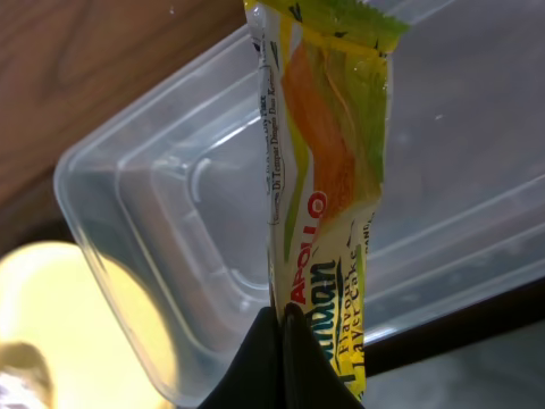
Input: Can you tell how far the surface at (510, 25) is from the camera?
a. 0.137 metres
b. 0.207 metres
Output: b.
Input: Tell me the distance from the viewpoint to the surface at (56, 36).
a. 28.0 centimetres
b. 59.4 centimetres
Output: a.
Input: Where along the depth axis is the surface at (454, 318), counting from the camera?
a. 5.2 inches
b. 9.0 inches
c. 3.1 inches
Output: b.
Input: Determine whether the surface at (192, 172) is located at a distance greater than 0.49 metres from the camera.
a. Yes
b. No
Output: b.
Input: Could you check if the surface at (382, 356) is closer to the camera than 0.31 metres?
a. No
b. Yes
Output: b.
